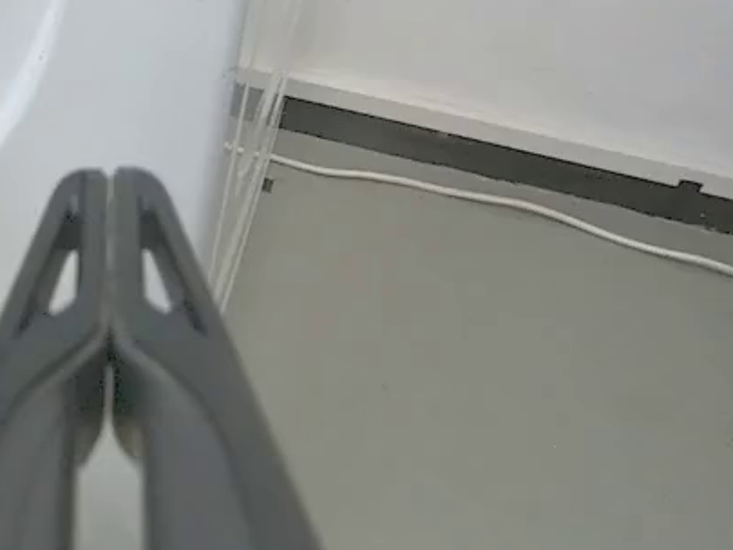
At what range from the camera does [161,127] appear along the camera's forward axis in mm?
328

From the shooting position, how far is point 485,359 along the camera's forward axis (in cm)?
83.1

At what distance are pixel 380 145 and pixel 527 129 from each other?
0.139 metres

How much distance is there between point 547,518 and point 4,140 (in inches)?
20.94

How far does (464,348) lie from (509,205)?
0.193 metres

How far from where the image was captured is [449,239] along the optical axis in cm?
91.7

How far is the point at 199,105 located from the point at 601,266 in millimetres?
673

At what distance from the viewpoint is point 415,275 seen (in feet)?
2.868

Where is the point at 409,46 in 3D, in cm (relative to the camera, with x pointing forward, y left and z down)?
(89.2, -4.3, -22.2)

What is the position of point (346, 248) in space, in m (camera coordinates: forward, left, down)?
(0.875, 0.020, -0.025)

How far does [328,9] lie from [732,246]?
1.460 ft

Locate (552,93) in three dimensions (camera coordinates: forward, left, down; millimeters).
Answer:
(915, -171, -175)

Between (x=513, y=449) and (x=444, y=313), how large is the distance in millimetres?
133

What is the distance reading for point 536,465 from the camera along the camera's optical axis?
0.771m

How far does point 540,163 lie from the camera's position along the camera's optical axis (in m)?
0.958

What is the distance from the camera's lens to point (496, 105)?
36.57 inches

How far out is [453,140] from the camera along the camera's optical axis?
3.118ft

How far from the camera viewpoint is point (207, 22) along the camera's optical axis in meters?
0.296
